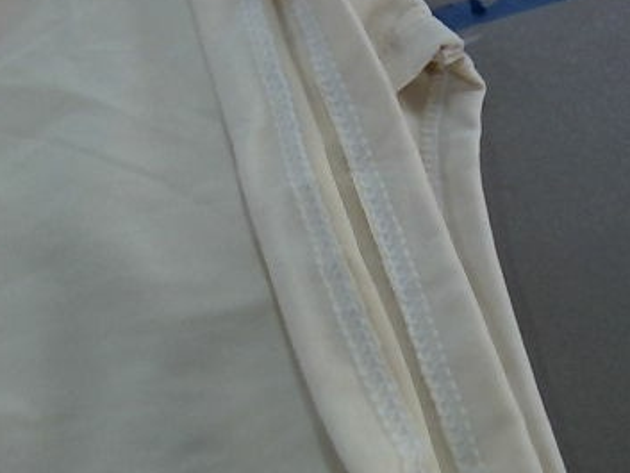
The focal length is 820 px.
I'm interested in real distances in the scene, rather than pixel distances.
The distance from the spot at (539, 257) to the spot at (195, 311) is 9 cm.
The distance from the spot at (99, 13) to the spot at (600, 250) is 17 cm.
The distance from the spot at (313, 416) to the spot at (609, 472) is 7 cm.
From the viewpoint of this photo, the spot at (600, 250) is 21 cm away.
